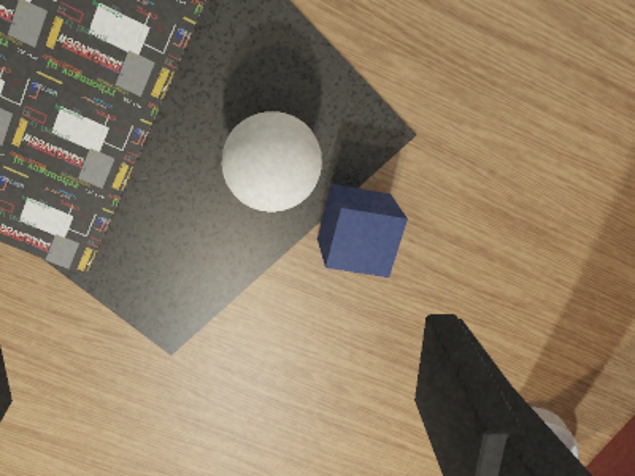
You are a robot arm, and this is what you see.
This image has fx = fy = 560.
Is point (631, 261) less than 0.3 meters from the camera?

No.

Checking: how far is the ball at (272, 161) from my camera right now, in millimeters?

~336 millimeters.

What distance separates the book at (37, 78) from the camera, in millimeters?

~338 millimeters.

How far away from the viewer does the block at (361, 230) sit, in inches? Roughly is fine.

~15 inches.

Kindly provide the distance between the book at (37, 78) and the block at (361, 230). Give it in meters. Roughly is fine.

~0.24 meters.

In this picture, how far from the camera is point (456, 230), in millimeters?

~449 millimeters.

